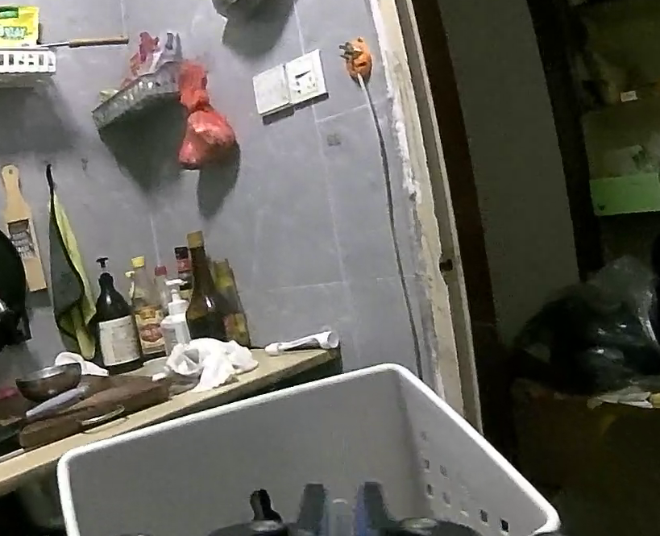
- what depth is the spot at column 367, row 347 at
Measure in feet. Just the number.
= 3.6
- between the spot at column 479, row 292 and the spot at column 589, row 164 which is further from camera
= spot at column 589, row 164
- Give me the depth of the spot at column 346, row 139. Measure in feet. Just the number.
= 3.5
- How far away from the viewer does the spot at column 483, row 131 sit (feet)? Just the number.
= 6.8
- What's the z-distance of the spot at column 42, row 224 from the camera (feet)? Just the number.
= 4.1
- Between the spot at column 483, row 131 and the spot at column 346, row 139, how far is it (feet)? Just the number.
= 3.8
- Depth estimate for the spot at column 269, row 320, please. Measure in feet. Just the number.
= 4.1
